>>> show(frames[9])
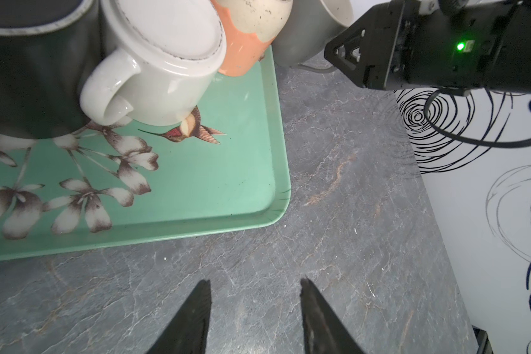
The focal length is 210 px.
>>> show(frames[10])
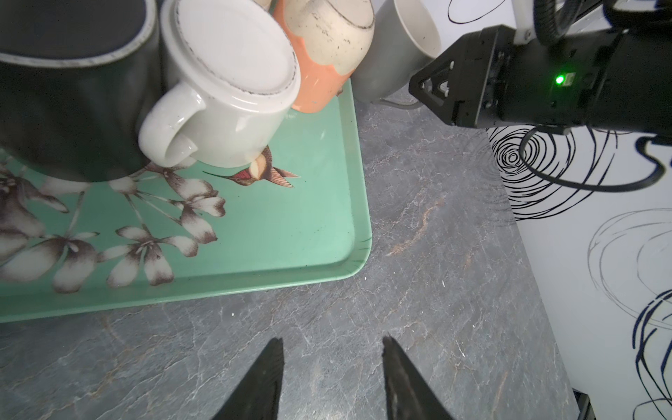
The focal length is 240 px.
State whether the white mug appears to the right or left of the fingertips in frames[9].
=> Left
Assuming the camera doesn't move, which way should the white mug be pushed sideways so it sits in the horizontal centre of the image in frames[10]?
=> Right
